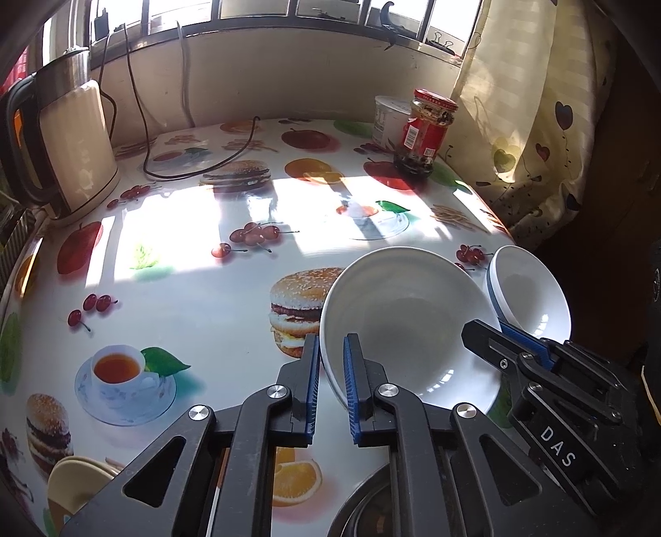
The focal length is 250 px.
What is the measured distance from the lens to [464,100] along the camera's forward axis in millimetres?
373

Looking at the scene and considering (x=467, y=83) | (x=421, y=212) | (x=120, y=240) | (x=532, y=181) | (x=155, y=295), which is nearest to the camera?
(x=155, y=295)

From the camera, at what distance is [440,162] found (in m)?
0.419

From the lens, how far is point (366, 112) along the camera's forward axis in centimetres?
46.9

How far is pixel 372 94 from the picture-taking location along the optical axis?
436mm

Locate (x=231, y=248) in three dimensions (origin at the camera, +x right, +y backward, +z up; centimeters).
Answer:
(-9.0, -22.4, 2.7)

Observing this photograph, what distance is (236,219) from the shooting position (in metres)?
0.247

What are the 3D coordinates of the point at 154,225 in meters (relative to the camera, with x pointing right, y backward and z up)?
(-0.191, -0.227, 0.057)

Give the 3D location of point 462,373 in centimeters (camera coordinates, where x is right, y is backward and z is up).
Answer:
(8.6, -13.9, -6.2)

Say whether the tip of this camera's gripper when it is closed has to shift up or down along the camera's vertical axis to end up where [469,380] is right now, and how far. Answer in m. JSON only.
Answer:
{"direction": "down", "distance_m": 0.030}

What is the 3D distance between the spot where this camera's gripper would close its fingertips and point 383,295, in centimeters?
4.8

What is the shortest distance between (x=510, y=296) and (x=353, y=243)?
169 mm

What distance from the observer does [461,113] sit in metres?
0.395

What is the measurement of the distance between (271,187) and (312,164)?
8.2 cm

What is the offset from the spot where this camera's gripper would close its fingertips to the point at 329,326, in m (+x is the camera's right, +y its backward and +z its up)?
(0.001, 0.005, 0.010)

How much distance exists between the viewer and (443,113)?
26.3 cm

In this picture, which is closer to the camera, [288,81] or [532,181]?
[288,81]

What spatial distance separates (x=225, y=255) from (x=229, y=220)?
4.8 cm

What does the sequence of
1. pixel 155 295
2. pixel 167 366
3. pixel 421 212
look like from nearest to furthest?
pixel 167 366 < pixel 155 295 < pixel 421 212

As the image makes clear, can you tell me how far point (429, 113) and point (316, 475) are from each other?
1.319 ft

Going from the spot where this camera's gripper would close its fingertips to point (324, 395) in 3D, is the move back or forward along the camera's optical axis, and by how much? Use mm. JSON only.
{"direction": "forward", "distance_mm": 33}

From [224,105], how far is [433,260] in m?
0.481

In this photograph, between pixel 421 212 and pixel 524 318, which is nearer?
pixel 524 318

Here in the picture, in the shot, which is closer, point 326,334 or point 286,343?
point 326,334

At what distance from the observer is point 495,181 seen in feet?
1.417

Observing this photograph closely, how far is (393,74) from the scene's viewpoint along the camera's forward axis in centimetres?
40.1
